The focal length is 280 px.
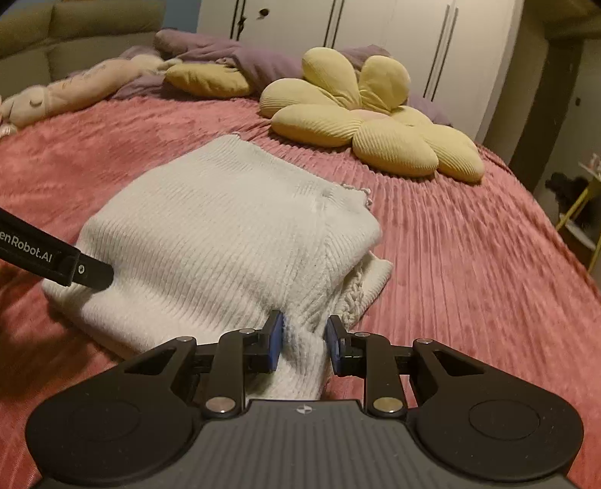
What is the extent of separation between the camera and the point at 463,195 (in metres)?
0.401

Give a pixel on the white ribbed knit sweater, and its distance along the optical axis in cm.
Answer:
(209, 233), 16.7 cm

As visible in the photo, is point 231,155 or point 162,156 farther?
point 162,156

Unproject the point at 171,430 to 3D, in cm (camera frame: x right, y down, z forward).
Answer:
(-2.6, 3.6, 4.3)

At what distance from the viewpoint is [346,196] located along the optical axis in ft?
0.905

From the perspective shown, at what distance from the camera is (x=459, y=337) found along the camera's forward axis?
0.188 m

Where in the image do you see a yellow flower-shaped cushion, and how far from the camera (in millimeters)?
[369,130], 454 millimeters

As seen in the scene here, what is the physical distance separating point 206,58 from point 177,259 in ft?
3.367

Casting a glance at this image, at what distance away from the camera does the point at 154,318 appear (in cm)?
12.0

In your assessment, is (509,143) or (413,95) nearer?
(413,95)

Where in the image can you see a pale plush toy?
(72, 92)

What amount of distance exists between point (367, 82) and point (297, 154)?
15.14 inches

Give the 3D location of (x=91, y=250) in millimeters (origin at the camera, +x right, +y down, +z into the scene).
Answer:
(-142, 3, 155)

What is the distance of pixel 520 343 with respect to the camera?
0.597 feet

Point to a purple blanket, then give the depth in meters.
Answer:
[240,58], 0.724 meters

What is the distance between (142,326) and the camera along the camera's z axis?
0.117m

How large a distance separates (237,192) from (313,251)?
0.303ft

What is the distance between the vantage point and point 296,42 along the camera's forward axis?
5.802 ft

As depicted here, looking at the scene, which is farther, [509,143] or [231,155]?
[509,143]

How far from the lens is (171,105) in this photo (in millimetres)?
666

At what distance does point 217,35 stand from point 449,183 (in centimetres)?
241.7
